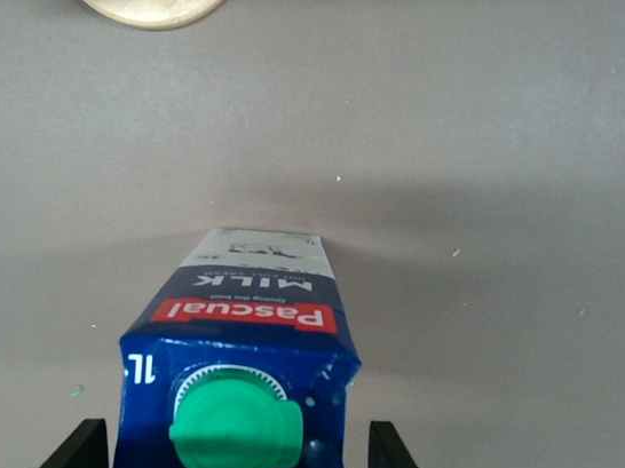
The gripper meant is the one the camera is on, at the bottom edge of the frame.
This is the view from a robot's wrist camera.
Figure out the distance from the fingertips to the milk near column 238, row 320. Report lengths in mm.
Approx. 56 mm.

